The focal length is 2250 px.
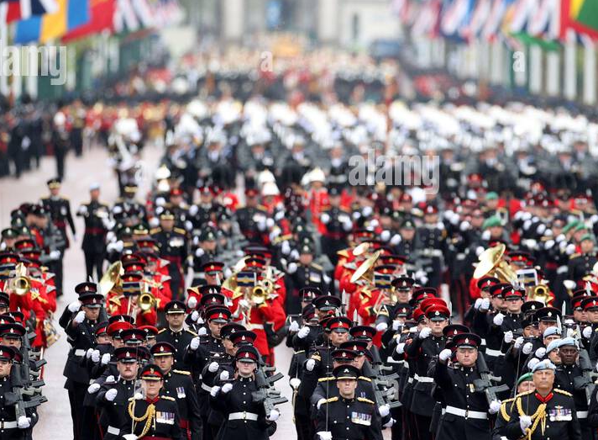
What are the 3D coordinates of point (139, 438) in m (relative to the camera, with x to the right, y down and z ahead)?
(-1.16, 1.59, 16.40)

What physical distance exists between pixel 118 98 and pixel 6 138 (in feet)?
72.7

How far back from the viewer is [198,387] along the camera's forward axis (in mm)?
18573

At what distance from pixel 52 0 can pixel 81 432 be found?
20.5 meters

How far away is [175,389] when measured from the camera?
55.4ft

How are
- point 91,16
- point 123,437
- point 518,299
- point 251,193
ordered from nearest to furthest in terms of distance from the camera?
1. point 123,437
2. point 518,299
3. point 251,193
4. point 91,16

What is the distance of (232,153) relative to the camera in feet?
141

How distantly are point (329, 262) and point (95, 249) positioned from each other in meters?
3.50

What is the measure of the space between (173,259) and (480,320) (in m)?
7.21

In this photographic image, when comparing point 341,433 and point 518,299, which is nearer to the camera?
point 341,433

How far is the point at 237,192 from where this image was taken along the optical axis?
43337mm

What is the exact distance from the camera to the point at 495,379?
17643 millimetres

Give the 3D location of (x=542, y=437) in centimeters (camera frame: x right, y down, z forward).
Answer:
(178, 160, 1645)

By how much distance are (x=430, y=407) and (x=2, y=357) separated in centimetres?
357

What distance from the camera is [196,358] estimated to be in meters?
18.9

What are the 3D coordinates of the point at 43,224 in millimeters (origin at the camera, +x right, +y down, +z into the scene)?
(-3202, 52, 28317)

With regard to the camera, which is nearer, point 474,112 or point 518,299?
point 518,299

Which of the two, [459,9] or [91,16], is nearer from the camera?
[91,16]

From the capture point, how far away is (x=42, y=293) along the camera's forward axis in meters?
22.6

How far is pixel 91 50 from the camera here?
7892 cm

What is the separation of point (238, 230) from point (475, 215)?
3.29m

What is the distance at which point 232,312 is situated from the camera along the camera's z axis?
20375 mm

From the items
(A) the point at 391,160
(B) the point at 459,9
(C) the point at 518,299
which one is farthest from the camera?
(B) the point at 459,9
